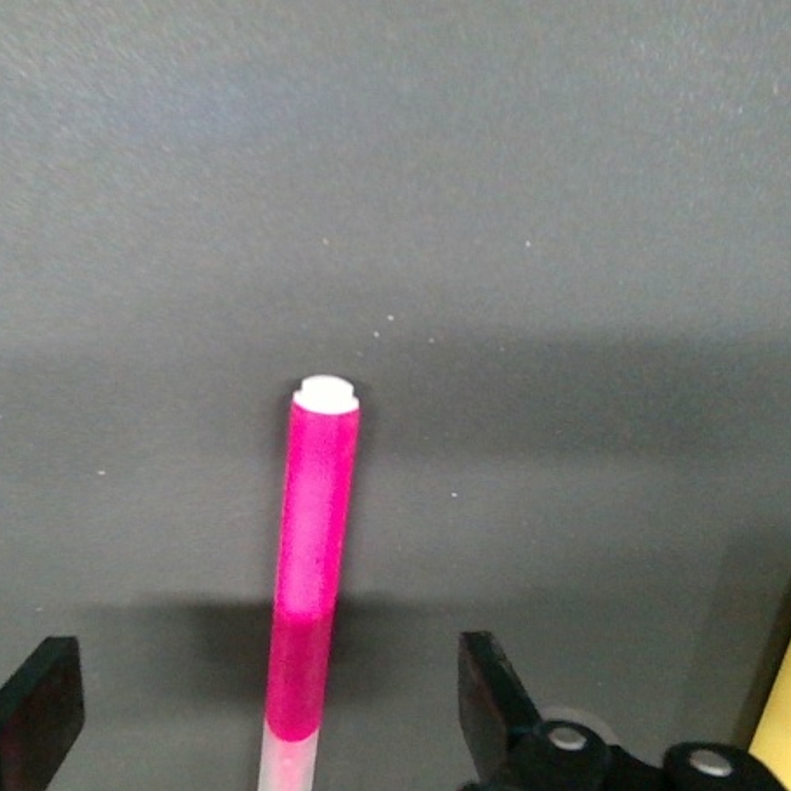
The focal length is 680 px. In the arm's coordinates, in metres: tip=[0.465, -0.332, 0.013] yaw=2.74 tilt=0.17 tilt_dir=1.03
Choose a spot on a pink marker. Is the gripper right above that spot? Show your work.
Pink marker: pixel (314, 591)
Where the gripper would land: (276, 655)
Offset right in the image ≈ 0.010 m
Offset up in the image ≈ 0.020 m
Image right, in the arm's axes = (cos(yaw), sin(yaw)) = (cos(2.74), sin(2.74)) = (-0.920, 0.391)
Image up, in the arm's axes = (-sin(yaw), cos(yaw)) = (-0.391, -0.920)
Move = offset right * image right + offset up * image up = 0.010 * (-0.920, 0.391) + 0.020 * (-0.391, -0.920) = (-0.017, -0.014) m
Goal = tip + move = (0.465, -0.332) + (-0.017, -0.014) = (0.448, -0.346) m
Length of the move = sqrt((-0.017)^2 + (-0.014)^2) = 0.022 m
Lined up (within 0.02 m)? 0.022 >= 0.02, so no
